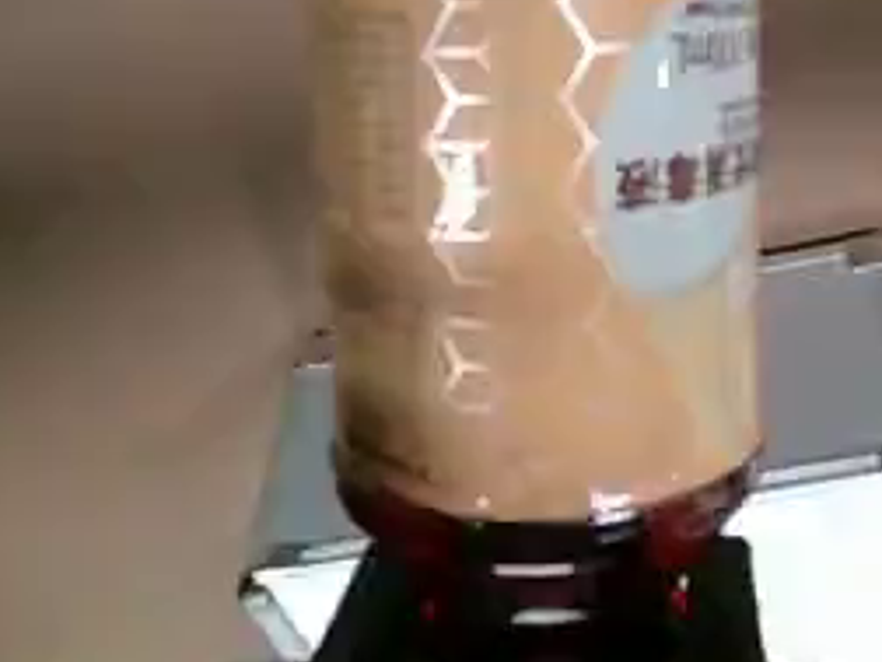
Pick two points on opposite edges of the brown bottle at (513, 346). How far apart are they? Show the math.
Actual size ~ 3.9 cm
Endpoints: (336, 350), (752, 342)
Size in pixels = sqrt((752 - 336)**2 + (350 - 342)**2) = 416 px
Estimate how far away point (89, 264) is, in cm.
53.1
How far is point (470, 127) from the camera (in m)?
0.114
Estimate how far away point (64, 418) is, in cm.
58.6
